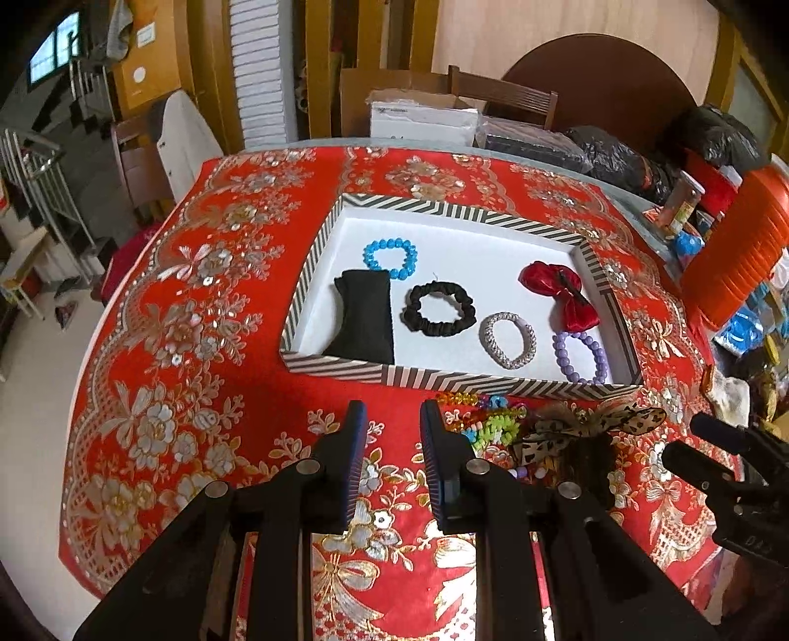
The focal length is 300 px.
Which would take more copies to span the length of a table: the striped tray at (x=300, y=364) or the black fabric scrunchie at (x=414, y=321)?
A: the striped tray B: the black fabric scrunchie
B: the black fabric scrunchie
Which of the black fabric scrunchie or the striped tray at (x=300, y=364) would need the larger backdrop to be photographed in full?
A: the black fabric scrunchie B: the striped tray
B: the striped tray
In a horizontally flipped copy of this photo, is the red bow to the left or right of the black fabric scrunchie?
A: right B: left
B: left
Compared with the right side of the image, does the left side show more or less of the red bow?
A: less B: more
A: less
